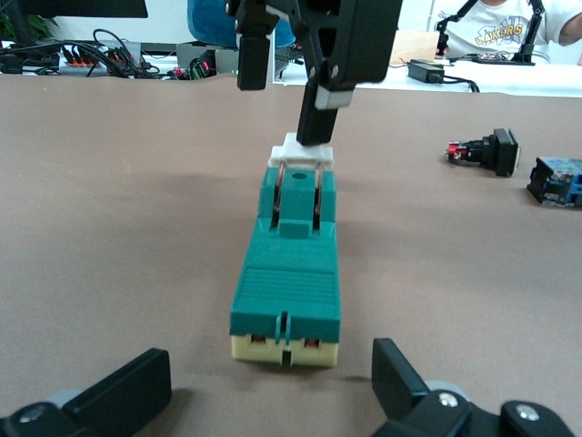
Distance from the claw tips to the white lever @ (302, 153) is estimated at 12 cm.
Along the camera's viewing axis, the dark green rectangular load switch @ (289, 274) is 15 cm out.
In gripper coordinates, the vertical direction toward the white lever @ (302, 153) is up.
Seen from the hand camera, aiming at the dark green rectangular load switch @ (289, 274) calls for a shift up.
